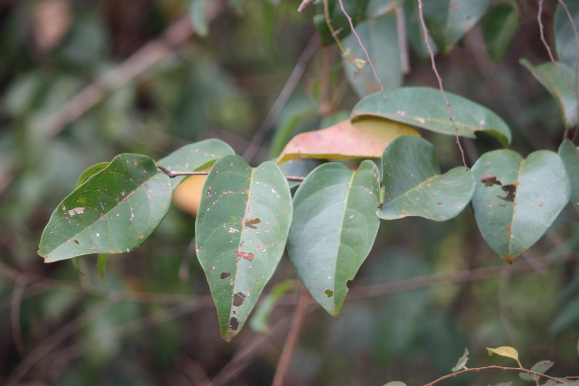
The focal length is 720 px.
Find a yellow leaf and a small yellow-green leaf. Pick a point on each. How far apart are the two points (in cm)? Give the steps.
Yellow leaf: pixel (347, 140), depth ≈ 36.9 cm
Small yellow-green leaf: pixel (504, 352), depth ≈ 31.4 cm
Offset in the image plane ≈ 11.6 cm
Depth offset = 36.9 − 31.4 = 5.5 cm
Straight-line distance = √(offset in the image plane² + depth offset²) = √(11.6² + 5.5²) = 12.8 cm
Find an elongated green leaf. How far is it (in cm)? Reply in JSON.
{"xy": [240, 235], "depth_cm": 31.0}
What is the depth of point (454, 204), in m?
0.313
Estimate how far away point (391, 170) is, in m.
0.315
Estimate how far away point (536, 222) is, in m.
0.316
